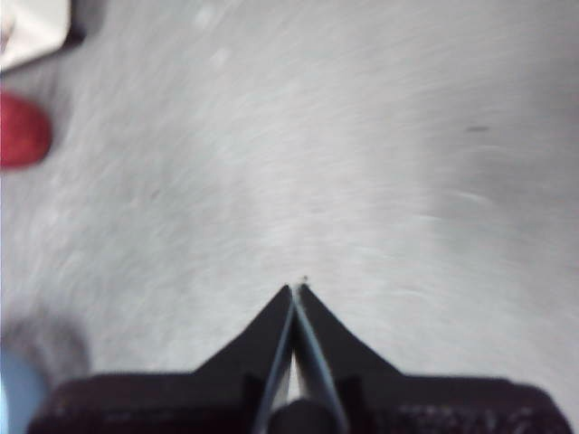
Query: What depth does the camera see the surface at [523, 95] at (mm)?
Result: 252 millimetres
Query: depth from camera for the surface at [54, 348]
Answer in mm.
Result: 348 millimetres
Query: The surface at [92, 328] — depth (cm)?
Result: 33.8 centimetres
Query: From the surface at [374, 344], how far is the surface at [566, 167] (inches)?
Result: 6.1 inches
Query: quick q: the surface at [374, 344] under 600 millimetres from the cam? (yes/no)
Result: yes
